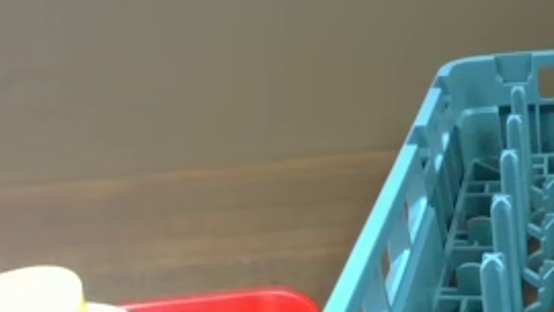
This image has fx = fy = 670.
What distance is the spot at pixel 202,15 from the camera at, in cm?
62.7 cm
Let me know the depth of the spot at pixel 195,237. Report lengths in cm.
56.5 cm
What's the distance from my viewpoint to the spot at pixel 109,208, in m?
0.656 m
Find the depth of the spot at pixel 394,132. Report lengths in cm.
62.8 cm
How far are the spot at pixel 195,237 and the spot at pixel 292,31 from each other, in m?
0.200 m
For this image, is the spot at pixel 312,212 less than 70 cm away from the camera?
yes
